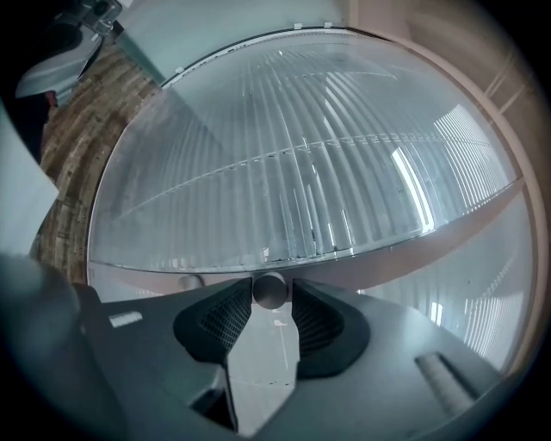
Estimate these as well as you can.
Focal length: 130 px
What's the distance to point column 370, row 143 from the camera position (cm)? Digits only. 13.7
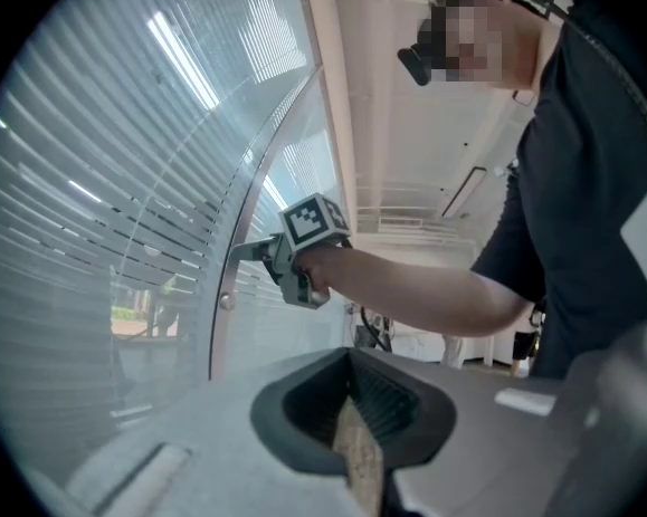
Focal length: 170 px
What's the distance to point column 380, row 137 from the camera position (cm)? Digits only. 207.5
